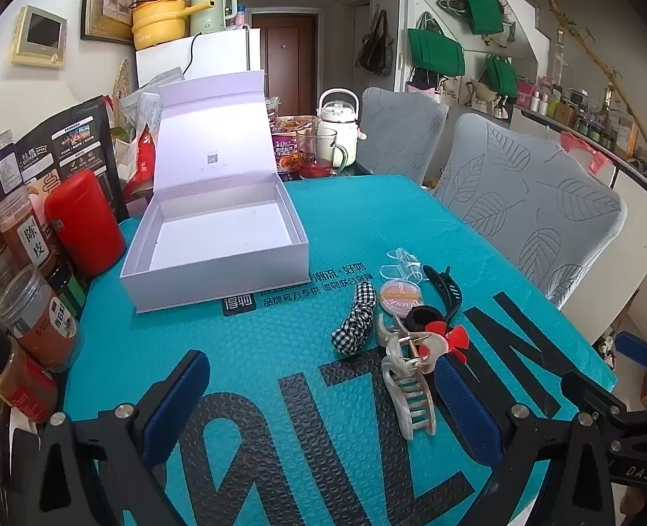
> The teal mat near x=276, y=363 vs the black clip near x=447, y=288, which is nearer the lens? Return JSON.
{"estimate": "teal mat"}
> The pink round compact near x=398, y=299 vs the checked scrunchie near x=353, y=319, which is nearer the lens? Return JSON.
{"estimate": "checked scrunchie"}
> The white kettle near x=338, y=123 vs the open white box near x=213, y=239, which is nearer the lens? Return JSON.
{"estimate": "open white box"}
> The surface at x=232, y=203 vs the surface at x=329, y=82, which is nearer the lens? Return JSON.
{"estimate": "surface at x=232, y=203"}
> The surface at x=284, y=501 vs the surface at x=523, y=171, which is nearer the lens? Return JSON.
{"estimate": "surface at x=284, y=501"}
